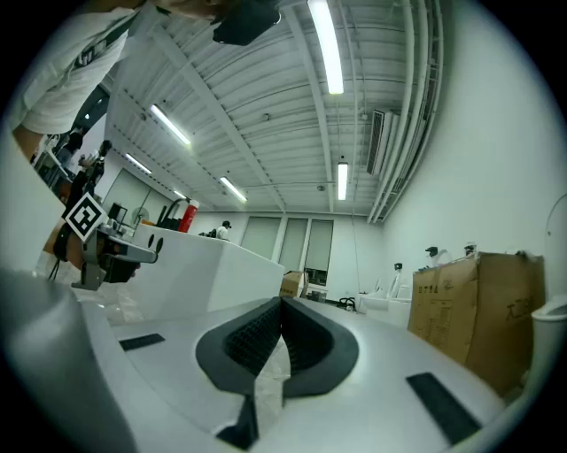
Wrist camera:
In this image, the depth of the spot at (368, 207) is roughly 360.0 cm.
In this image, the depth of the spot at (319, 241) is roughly 406.4 cm.
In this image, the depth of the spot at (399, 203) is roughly 256.5 cm.
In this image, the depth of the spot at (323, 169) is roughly 283.6 cm.
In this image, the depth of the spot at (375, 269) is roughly 310.1 cm.
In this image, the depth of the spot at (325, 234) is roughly 409.1 cm.
